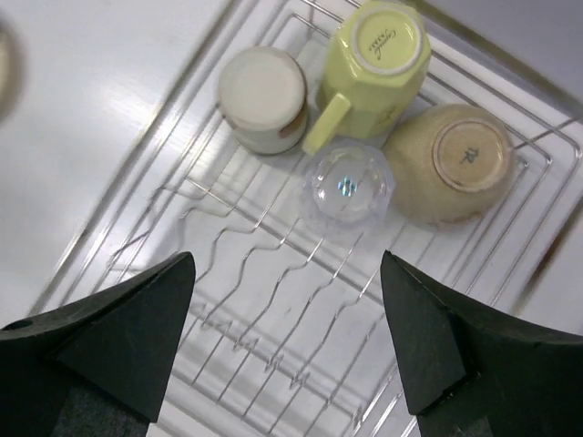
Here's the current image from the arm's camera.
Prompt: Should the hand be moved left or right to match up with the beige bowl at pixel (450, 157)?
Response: right

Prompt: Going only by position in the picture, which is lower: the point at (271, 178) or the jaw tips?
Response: the jaw tips

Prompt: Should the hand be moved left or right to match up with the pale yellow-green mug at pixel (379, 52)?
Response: right

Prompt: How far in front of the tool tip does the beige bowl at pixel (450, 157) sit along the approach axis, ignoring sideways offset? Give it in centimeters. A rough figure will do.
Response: 13 centimeters

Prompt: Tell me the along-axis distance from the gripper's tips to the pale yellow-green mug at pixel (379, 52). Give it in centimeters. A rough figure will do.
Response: 14 centimeters

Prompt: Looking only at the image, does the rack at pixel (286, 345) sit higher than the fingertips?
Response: no

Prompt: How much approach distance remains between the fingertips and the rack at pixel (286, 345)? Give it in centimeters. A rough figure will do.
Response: 5 centimeters

